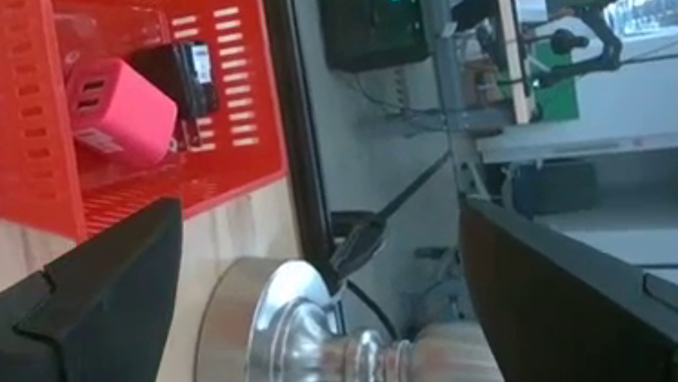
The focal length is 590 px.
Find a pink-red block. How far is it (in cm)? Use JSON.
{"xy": [120, 113], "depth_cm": 24.0}
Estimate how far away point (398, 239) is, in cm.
345.3
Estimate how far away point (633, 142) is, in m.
3.884
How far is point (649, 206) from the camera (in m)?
3.841
